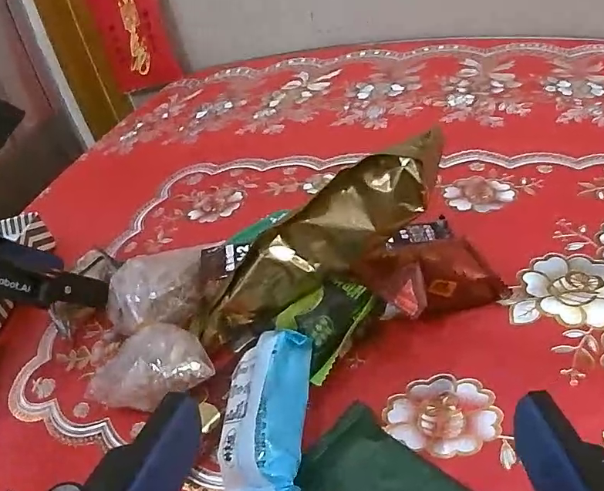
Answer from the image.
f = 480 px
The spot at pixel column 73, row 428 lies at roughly 24 cm from the camera.
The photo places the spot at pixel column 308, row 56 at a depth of 63 cm.
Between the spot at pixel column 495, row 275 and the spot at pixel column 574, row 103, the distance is 25 cm.
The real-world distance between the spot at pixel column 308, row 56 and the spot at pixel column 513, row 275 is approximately 49 cm.
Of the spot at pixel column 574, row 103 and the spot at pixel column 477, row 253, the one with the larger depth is the spot at pixel column 574, row 103.
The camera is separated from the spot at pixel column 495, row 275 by 23 cm.
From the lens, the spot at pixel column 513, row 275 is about 24 cm away.
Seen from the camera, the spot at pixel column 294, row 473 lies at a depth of 17 cm.
